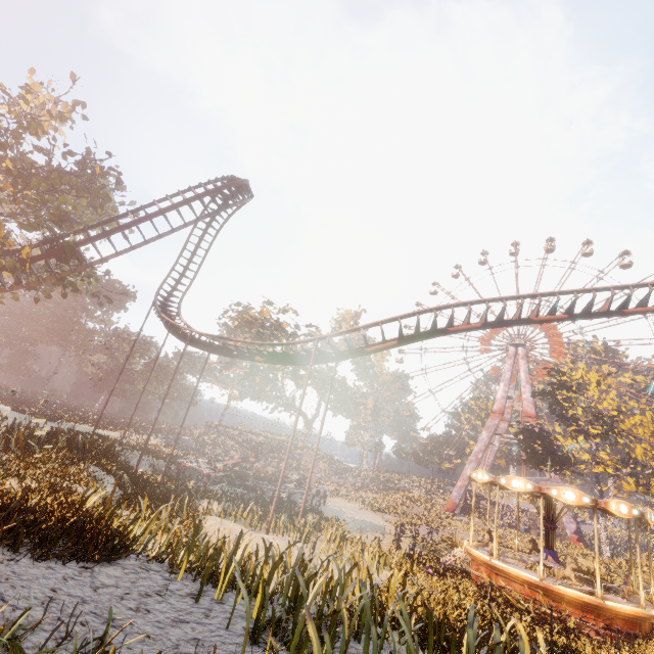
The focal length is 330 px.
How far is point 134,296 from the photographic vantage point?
2805 inches

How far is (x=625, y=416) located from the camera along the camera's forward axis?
2972 centimetres

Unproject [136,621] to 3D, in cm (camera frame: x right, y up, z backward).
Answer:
(-225, -348, -386)

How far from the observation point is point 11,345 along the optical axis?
73.2 m

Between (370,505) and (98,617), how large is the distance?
30738 millimetres

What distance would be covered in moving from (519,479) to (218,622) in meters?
15.4

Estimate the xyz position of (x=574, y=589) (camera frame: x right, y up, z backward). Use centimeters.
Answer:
(1064, -1126, -1405)

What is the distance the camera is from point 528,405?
4766 centimetres

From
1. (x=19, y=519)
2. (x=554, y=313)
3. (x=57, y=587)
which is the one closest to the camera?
(x=57, y=587)

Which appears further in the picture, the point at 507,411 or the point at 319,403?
the point at 319,403

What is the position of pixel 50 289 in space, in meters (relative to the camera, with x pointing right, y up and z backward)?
(-20.01, 2.70, -23.67)

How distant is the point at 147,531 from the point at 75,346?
70699mm

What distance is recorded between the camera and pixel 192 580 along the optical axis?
5797mm

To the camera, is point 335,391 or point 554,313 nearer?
point 554,313

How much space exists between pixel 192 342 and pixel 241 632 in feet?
69.6

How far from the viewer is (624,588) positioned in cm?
1395

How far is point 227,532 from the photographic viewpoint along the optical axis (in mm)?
13125

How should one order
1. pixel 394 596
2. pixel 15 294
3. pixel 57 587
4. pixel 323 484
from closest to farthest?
pixel 57 587 < pixel 394 596 < pixel 15 294 < pixel 323 484

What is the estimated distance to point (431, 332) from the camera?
17.0 metres

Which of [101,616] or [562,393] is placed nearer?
[101,616]

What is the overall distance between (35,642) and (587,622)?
18.3 metres

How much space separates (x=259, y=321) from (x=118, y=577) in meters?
52.5

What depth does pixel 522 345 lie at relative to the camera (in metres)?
52.7
